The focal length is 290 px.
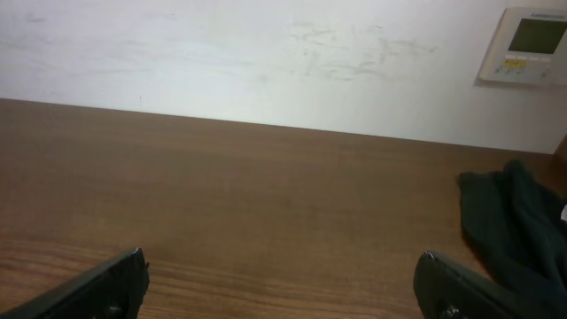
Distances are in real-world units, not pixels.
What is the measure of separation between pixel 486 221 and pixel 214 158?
410 millimetres

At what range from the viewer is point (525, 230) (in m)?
0.344

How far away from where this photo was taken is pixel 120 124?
57.5cm

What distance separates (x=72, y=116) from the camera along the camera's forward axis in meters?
0.591

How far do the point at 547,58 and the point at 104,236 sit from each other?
30.25 inches

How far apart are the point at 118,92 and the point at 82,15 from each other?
153 mm

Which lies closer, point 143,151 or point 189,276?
point 189,276

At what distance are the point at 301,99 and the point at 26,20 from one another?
0.563m

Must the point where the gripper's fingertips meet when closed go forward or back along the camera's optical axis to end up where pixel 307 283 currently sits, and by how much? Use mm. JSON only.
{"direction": "forward", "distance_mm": 192}

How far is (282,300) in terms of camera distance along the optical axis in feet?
0.880

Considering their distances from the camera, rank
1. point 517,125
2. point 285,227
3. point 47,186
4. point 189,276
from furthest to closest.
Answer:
point 517,125
point 47,186
point 285,227
point 189,276

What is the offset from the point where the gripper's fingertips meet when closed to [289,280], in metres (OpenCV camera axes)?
(0.009, 0.088, 0.193)

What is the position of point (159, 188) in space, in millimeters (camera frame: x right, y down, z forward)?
(-172, 42, 404)

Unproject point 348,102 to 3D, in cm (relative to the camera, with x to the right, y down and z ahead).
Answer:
(14.0, -11.6, 59.7)

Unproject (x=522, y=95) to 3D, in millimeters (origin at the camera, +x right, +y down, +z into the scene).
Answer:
(480, -125, 565)

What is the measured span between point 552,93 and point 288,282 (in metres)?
0.644

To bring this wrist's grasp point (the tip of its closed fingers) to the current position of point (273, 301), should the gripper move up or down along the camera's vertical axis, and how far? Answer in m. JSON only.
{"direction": "down", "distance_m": 0.099}

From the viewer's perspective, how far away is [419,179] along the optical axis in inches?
18.98

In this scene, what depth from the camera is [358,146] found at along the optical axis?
57.3 cm

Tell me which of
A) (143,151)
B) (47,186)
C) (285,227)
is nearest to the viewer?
(285,227)

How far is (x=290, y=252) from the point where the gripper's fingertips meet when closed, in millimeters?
236

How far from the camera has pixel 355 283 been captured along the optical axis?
0.292m

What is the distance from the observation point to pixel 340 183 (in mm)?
451

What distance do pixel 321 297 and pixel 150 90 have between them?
541 millimetres

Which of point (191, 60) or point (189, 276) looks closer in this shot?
point (189, 276)

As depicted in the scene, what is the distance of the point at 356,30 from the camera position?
52.9cm

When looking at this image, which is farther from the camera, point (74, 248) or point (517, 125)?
point (517, 125)
